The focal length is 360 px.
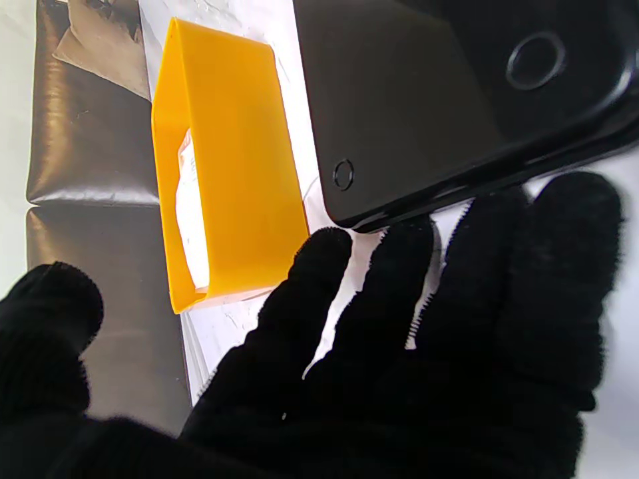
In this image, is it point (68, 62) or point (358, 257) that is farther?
point (68, 62)

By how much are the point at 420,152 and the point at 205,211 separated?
101 mm

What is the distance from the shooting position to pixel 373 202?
0.161 metres

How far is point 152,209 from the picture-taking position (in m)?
0.564

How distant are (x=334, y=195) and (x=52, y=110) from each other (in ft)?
1.877

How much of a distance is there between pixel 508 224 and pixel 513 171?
0.66 inches

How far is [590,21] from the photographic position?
8.8 cm

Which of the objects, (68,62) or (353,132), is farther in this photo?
(68,62)

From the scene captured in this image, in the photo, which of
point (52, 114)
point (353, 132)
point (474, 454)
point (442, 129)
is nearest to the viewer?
point (474, 454)

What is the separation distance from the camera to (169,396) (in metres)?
0.481

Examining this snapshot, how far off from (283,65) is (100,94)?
0.523 meters

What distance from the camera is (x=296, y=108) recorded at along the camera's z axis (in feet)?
0.690

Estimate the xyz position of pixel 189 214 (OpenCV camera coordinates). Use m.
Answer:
(-0.086, -0.016, 0.234)

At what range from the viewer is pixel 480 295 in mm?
103

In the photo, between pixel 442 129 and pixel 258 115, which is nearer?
pixel 442 129

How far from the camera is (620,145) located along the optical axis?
9.5cm

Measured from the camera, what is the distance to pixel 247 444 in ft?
0.264

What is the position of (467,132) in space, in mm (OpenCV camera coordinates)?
(47, -35, 121)

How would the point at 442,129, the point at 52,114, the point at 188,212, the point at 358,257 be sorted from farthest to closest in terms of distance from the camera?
1. the point at 52,114
2. the point at 188,212
3. the point at 358,257
4. the point at 442,129

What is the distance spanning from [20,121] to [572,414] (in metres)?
0.678

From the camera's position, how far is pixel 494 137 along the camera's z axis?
11.3 centimetres

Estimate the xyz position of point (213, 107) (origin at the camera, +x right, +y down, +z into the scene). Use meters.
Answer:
(-0.057, -0.070, 0.192)

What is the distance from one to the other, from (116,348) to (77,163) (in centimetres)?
28.2
